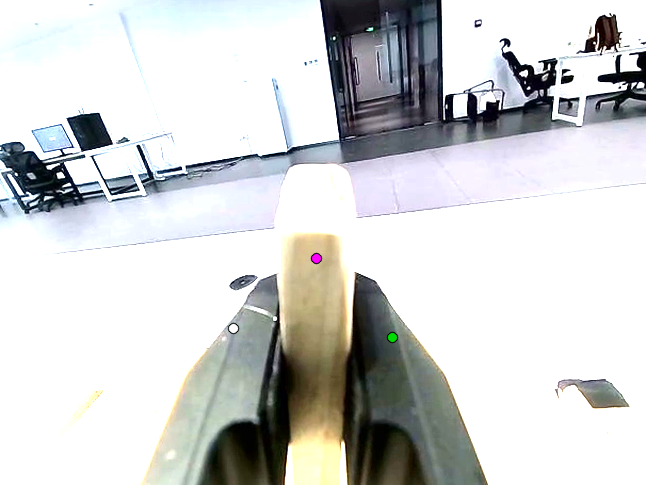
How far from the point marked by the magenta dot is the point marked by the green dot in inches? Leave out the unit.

0.9

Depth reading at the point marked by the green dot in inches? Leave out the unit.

2.5

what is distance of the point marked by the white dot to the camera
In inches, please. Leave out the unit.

2.5

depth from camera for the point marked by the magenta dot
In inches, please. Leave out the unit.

2.2

